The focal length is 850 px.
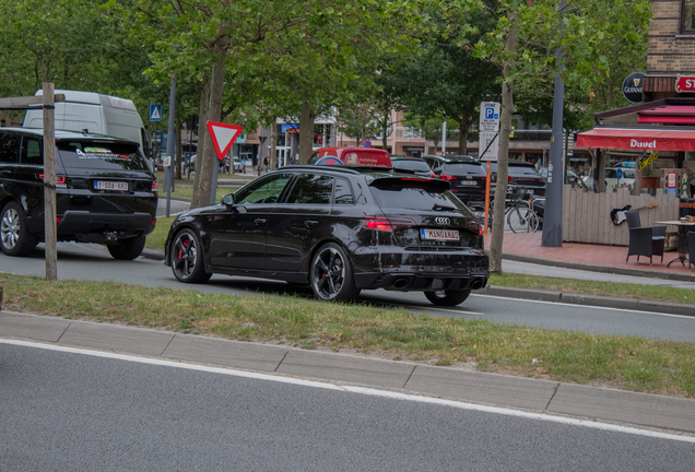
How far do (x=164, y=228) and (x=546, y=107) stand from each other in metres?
23.4

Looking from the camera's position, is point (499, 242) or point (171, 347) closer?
point (171, 347)

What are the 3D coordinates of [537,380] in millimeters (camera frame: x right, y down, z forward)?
(1244, 950, 5602)

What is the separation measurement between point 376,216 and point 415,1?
8850mm

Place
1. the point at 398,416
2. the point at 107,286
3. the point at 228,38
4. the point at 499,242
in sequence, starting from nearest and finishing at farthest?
1. the point at 398,416
2. the point at 107,286
3. the point at 499,242
4. the point at 228,38

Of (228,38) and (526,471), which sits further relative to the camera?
(228,38)

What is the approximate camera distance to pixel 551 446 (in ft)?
15.5

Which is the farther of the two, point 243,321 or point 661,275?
point 661,275

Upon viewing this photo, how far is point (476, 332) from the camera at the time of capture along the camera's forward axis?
7.06m

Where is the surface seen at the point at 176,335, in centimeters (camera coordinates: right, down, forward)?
(-135, 79, 675)

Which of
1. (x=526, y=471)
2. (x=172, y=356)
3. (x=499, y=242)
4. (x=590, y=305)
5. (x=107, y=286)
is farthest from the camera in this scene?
(x=499, y=242)

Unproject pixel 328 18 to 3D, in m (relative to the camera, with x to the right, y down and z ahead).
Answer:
(-0.35, -3.95, 15.45)

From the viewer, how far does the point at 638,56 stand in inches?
1544

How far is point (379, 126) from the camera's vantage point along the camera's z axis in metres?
62.8

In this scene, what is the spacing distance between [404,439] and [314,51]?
13.0 m

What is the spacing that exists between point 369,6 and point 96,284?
29.1ft

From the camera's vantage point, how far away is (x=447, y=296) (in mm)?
10445

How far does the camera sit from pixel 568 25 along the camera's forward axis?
12117 mm

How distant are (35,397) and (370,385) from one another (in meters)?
2.22

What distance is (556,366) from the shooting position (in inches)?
233

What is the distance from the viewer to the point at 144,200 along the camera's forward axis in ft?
45.5

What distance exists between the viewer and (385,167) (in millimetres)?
10234

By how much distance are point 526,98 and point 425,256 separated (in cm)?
2492
